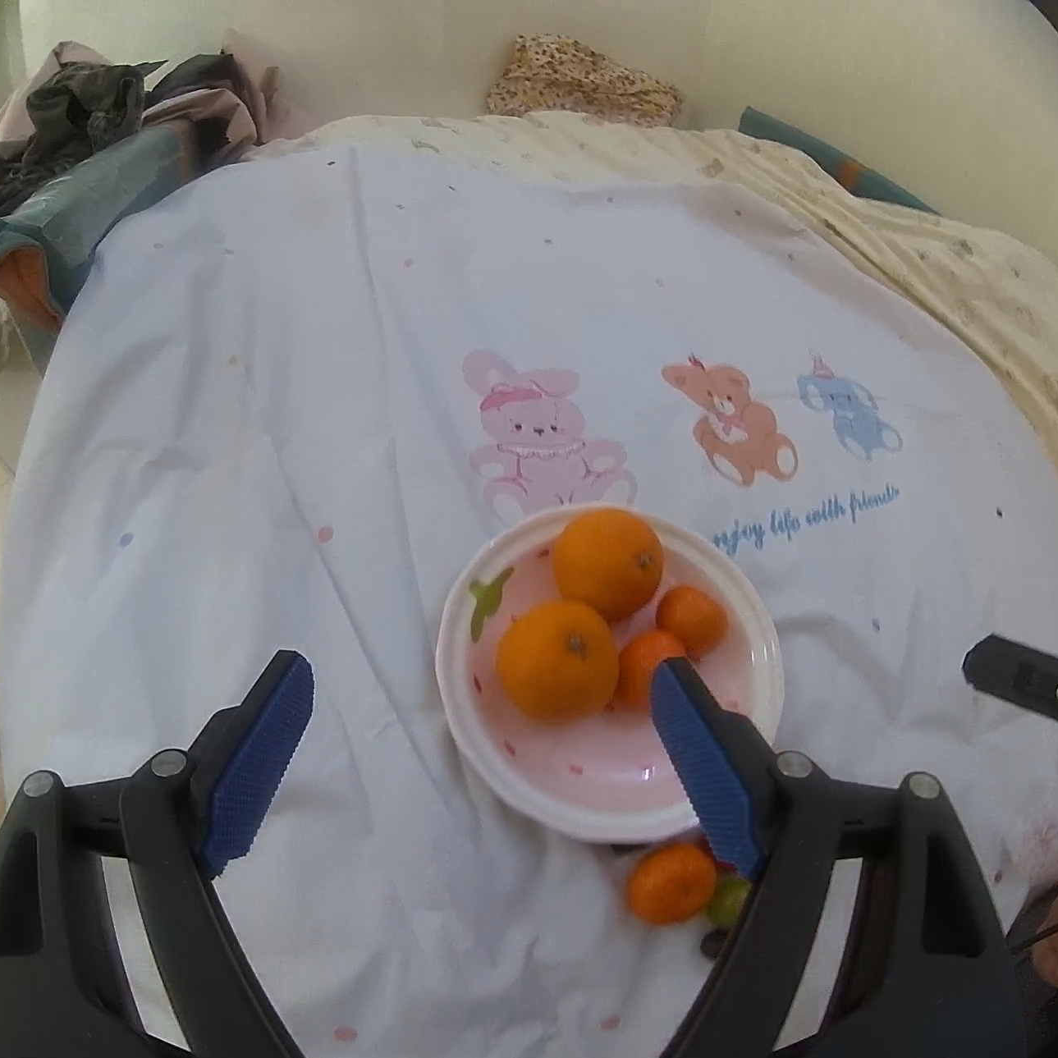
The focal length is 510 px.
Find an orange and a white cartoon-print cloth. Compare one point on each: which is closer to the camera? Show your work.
Orange: pixel (556, 657), depth: about 22.2 cm
White cartoon-print cloth: pixel (323, 368), depth: about 35.8 cm
Comparison: 22.2 < 35.8
Closer to the camera: orange
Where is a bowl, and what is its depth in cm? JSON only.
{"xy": [597, 780], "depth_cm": 23.3}
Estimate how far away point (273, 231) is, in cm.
44.5
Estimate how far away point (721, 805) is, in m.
0.070
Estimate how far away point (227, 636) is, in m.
0.238
